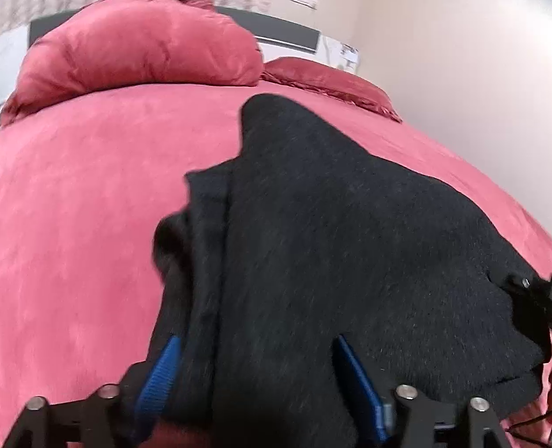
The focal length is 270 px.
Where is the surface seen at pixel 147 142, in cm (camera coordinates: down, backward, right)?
(-12.1, -34.1, -17.5)

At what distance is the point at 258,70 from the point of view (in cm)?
88.6

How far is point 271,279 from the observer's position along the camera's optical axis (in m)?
0.106

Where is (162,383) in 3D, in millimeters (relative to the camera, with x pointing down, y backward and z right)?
(51, -71, -37)

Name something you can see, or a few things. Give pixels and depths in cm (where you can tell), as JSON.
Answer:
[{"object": "big pink cushion", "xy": [139, 63], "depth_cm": 62.8}, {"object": "flat pink pillow", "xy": [329, 81], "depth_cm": 114.0}, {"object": "large black knit garment", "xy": [347, 231]}, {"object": "pink bed", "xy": [51, 231], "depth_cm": 18.1}]

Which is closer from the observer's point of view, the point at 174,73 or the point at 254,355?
the point at 254,355

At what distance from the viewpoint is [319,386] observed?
0.082 m

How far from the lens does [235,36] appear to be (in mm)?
808

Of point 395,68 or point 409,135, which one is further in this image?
point 395,68

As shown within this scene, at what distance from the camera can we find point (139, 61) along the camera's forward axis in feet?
2.046

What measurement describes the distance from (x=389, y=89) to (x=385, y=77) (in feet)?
0.368

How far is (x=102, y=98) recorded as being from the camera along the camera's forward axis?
1.775 ft

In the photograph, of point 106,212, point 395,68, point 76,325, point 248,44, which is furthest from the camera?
point 395,68

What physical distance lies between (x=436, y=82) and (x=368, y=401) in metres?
2.295

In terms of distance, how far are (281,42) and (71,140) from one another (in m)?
1.787

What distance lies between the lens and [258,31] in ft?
4.916

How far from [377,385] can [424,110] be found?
2.270 meters

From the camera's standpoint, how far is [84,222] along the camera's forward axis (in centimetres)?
19.7
